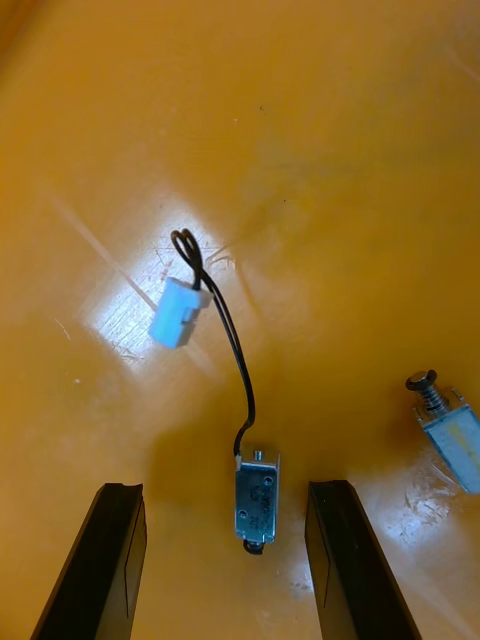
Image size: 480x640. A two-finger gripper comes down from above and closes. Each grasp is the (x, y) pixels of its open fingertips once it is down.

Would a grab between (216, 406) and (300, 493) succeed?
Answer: No

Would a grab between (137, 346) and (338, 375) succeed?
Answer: No

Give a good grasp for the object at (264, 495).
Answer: [[201, 490], [319, 503]]

